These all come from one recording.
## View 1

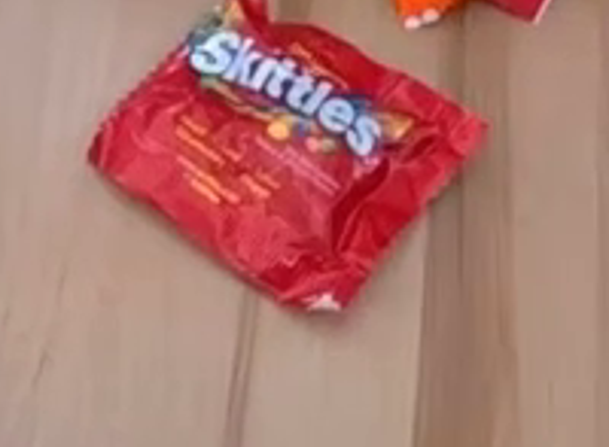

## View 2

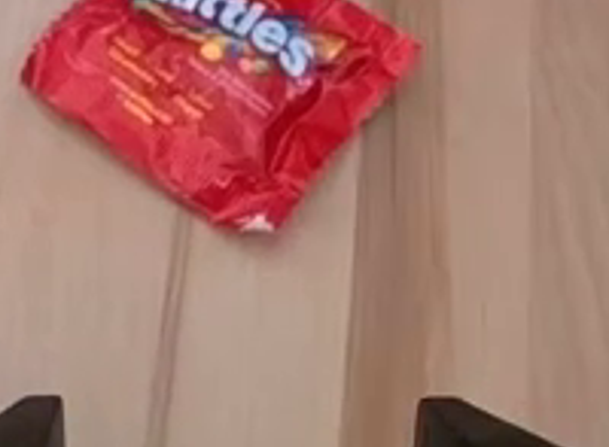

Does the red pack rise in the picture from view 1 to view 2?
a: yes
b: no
a: yes
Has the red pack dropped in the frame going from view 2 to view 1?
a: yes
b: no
a: yes
